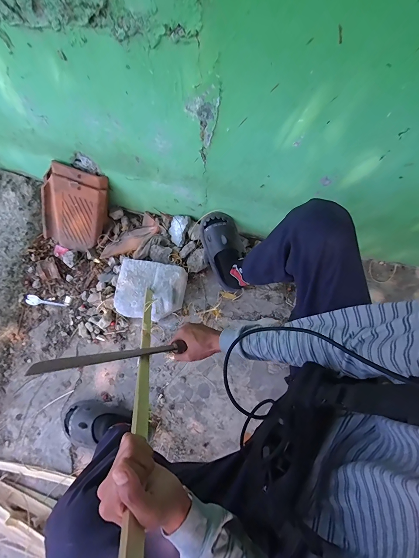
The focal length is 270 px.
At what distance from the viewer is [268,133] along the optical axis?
57.7 cm

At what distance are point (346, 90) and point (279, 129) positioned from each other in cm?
13.1

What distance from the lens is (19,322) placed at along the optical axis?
3.314 feet

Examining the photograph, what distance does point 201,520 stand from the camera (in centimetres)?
33.1

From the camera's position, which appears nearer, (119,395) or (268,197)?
(268,197)

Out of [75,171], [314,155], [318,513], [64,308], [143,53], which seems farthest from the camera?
[64,308]

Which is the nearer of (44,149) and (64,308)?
(44,149)

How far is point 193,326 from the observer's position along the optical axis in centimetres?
62.6

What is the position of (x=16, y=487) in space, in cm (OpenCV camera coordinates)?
(-60.1, 65.1, 83.6)

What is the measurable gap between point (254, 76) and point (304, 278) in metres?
0.384

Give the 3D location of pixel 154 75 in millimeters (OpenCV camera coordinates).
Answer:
(-108, -400, 525)

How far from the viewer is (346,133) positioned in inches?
21.71

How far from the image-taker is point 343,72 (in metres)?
0.439

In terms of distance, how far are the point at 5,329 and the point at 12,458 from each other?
1.409 ft

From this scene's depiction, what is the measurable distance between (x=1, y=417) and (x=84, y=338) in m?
0.372

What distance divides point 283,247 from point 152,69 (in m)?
0.427

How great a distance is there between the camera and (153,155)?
0.746 meters

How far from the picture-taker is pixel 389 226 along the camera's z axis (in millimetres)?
781

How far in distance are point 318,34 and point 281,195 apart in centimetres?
38.9

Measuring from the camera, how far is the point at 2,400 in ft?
3.071

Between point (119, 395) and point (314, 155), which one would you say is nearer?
point (314, 155)

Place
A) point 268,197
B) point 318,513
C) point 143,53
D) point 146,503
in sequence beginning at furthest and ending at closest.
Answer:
1. point 268,197
2. point 143,53
3. point 318,513
4. point 146,503

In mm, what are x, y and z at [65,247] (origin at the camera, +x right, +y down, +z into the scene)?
(-578, -125, 1075)
